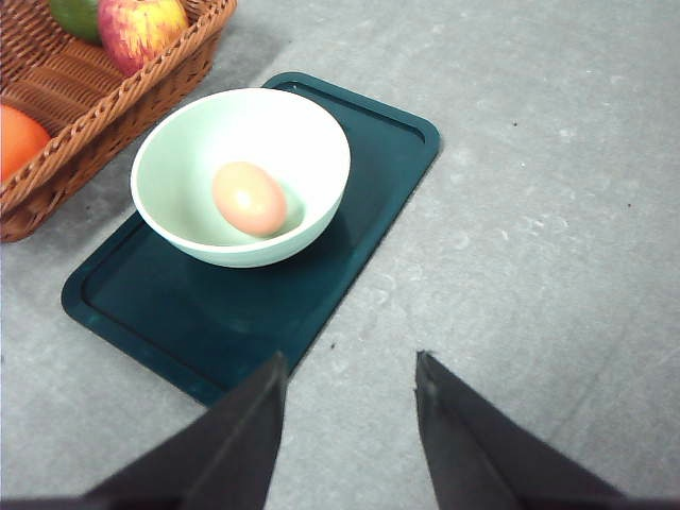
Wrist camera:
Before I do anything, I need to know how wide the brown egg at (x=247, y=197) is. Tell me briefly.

Width-wise, the brown egg at (x=247, y=197) comes in at 5.7 centimetres.

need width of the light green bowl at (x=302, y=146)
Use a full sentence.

Side to side, the width of the light green bowl at (x=302, y=146) is about 12.7 centimetres.

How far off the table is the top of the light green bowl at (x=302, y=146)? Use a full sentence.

Measured up from the table, the highest point of the light green bowl at (x=302, y=146) is at 6.7 centimetres.

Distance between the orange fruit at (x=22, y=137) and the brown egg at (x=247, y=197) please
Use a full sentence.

The distance of the orange fruit at (x=22, y=137) from the brown egg at (x=247, y=197) is about 15.7 centimetres.

